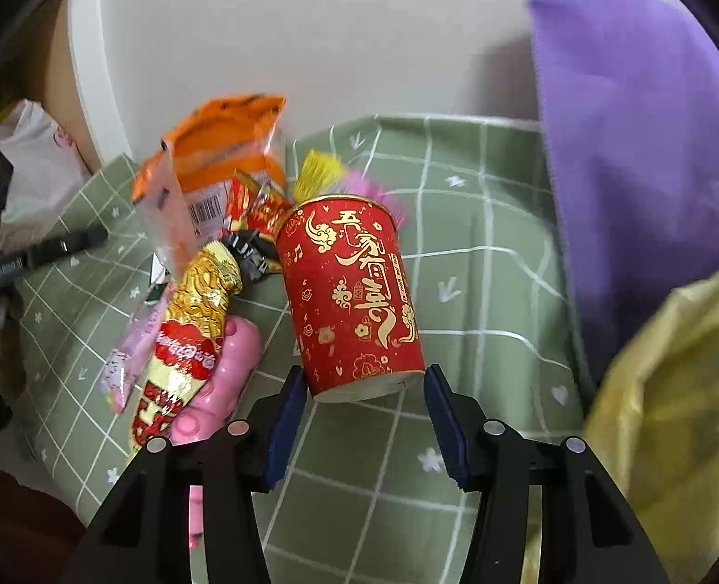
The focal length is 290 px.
Say whether the red paper cup at (352, 295) sits closer to the lens than the point at (387, 178) does. Return a boolean.
Answer: true
Camera distance of the point at (215, 193)? Tell me briefly.
Answer: Roughly 21.9 cm from the viewpoint.
Is it the point at (540, 390) or the point at (388, 94) that's closer to the camera? Tell me briefly.
Answer: The point at (540, 390) is nearer the lens.
Camera-to-point at (524, 162) range? Tell me briefly.
Answer: Maybe 19.2 cm.
Give the depth of the point at (166, 248) relative to the camera. Tell me briefly.
Answer: Its depth is about 18.1 cm.
What's the distance from my viewpoint to the point at (275, 448)? Tell me briefly.
Answer: Roughly 7.0 cm from the viewpoint.
I'd like to know the distance between the point at (215, 193) and the point at (524, 162). Tell me briefly.
Answer: Estimated: 26.2 cm.
